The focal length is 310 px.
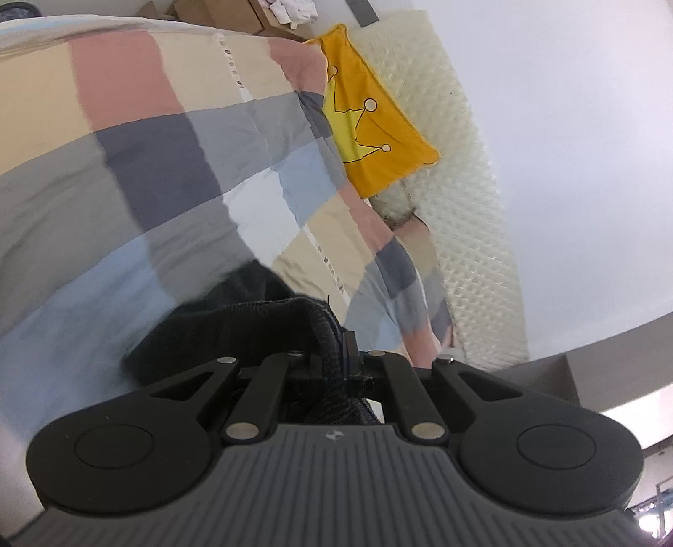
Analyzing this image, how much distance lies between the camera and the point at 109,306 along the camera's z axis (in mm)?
285

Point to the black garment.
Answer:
(235, 328)

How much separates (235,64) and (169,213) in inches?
17.55

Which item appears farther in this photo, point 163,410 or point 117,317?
point 117,317

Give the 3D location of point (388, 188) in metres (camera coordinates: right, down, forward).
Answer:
(0.207, -0.324, 1.266)

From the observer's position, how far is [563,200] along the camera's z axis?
3.751ft

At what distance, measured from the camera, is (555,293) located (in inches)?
52.64

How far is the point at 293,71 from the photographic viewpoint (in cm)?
81.1

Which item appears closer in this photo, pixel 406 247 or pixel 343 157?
pixel 343 157

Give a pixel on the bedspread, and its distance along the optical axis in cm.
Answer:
(126, 189), 33.0 cm

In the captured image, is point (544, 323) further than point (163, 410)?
Yes

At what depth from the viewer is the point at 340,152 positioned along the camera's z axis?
3.295ft

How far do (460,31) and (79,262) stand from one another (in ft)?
4.708

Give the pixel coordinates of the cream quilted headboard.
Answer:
[462, 189]

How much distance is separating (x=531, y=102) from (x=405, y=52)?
0.565m

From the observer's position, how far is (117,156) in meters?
0.323

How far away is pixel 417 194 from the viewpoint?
1257 mm

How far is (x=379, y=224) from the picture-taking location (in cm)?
106.7

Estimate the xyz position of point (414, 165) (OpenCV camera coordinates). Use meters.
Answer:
(0.285, -0.378, 1.115)

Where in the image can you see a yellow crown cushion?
(370, 139)

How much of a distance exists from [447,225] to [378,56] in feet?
2.510
